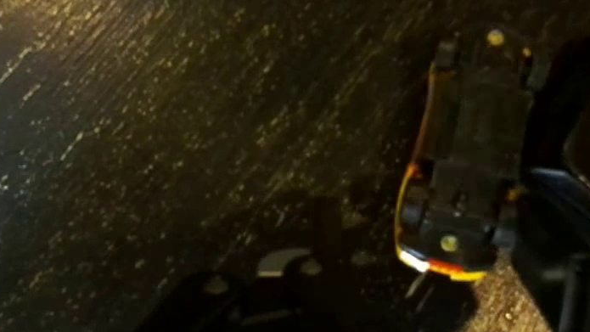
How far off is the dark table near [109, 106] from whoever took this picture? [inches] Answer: 6.7 in
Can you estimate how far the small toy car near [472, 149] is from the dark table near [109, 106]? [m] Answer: 0.099 m
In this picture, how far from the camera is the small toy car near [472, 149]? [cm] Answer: 16.8 cm
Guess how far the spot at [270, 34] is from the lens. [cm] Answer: 18.0 cm
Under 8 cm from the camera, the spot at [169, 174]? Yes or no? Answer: No
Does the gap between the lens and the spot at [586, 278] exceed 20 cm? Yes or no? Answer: No
